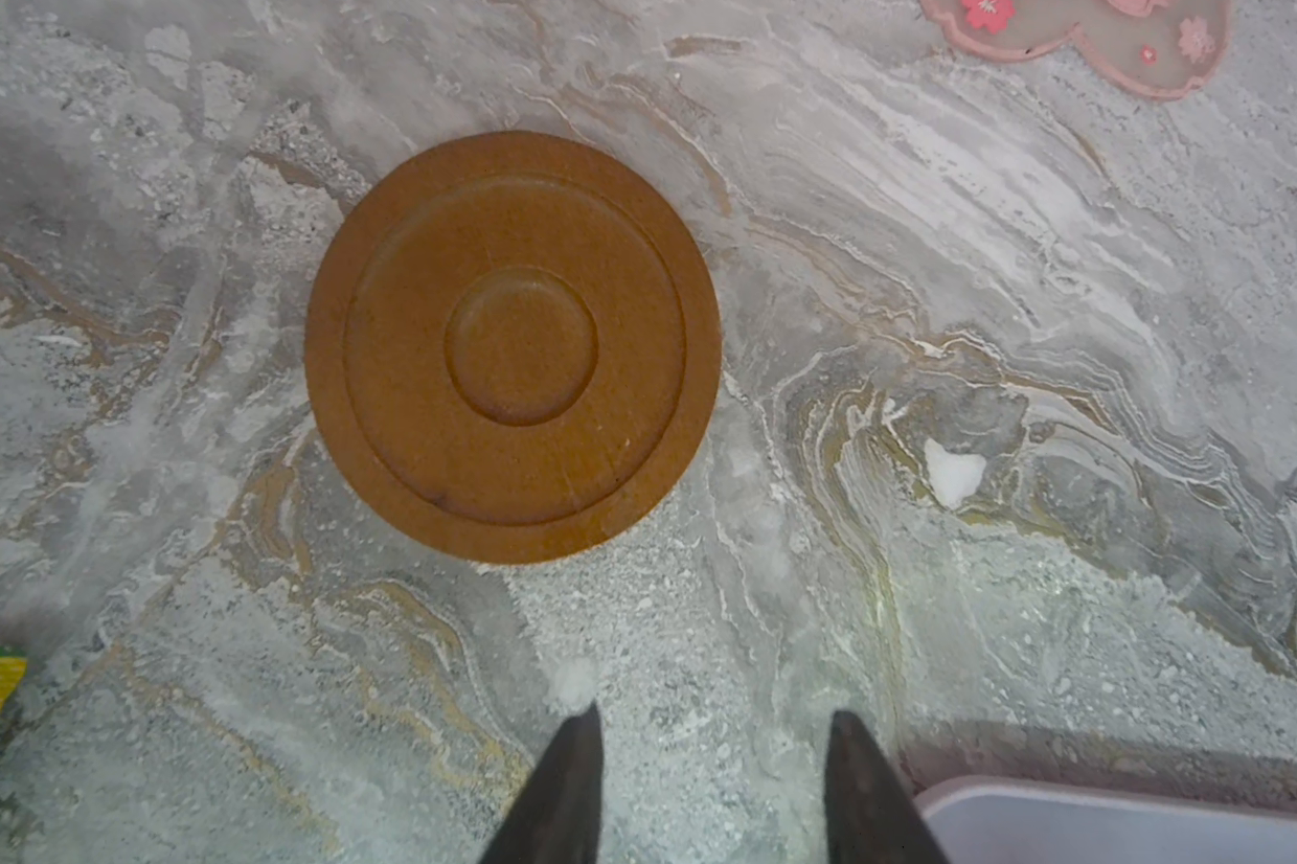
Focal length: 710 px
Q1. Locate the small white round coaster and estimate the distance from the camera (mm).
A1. I don't see a small white round coaster.

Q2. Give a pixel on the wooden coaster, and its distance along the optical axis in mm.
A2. [510, 345], 195 mm

